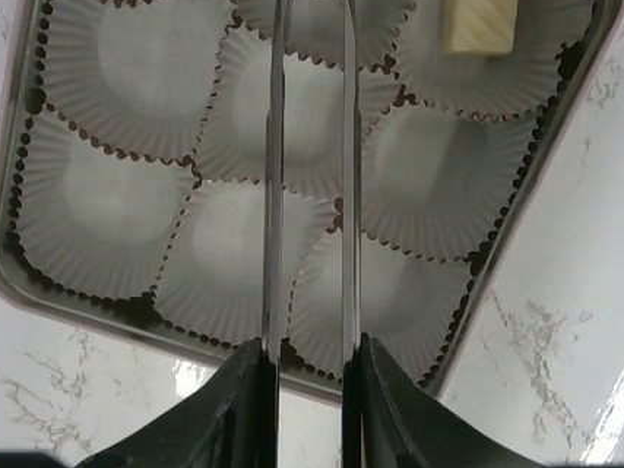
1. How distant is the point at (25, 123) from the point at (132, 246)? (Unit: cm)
Approximately 6.7 centimetres
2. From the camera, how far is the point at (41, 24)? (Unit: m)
Approximately 0.204 metres
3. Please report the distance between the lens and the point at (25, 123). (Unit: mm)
Approximately 214 millimetres
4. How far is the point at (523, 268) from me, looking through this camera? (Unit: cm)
Approximately 26.5 centimetres
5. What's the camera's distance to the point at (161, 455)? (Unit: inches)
Approximately 2.9 inches
